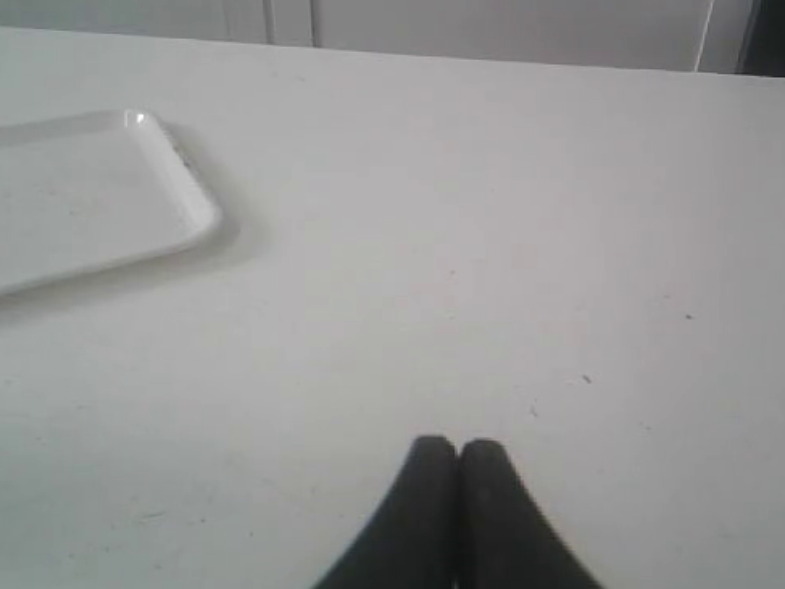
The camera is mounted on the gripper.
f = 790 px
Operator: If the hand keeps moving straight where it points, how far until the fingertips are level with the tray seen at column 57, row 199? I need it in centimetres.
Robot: 36.2
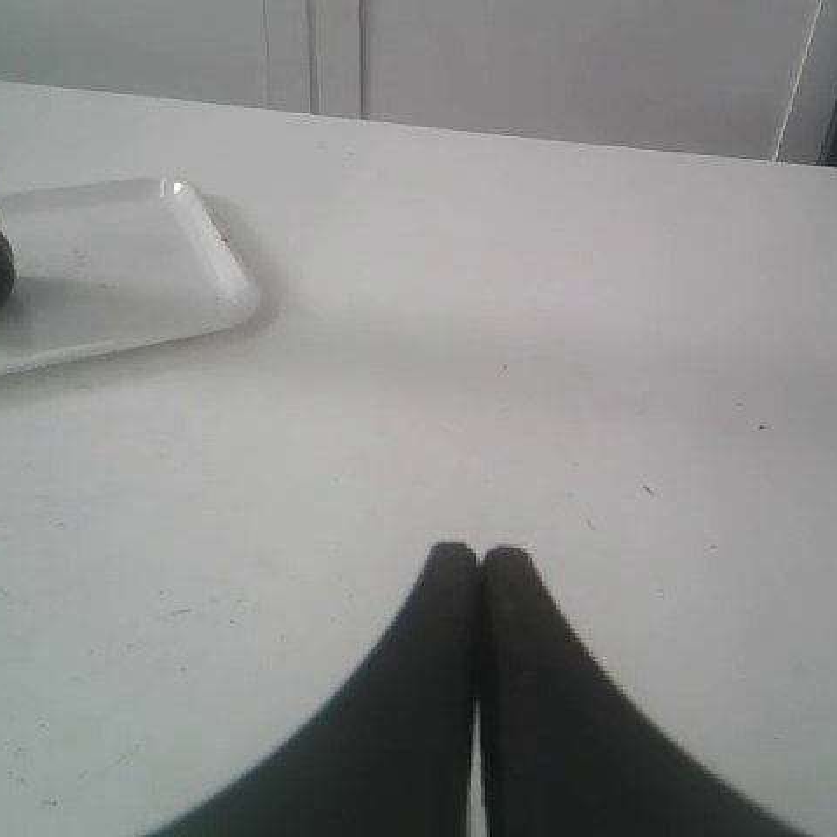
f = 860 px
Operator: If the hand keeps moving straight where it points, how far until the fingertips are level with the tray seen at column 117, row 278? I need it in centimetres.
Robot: 36.5
